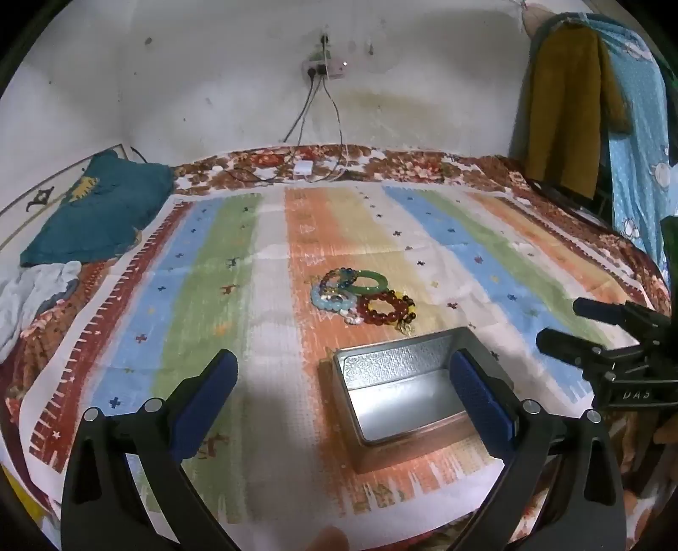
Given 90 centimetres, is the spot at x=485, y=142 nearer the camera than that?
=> no
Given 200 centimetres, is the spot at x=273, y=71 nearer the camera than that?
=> yes
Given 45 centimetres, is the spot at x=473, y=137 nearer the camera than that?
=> no
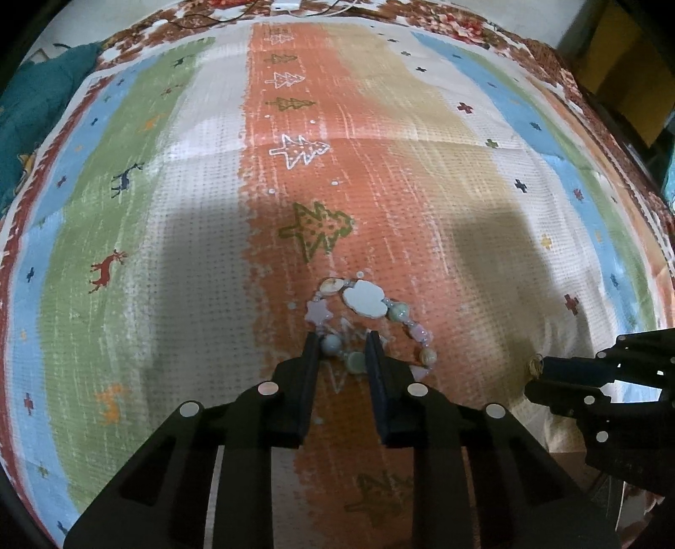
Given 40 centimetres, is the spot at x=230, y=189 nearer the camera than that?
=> yes
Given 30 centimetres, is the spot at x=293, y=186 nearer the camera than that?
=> yes
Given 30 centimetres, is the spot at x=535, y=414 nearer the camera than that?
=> yes
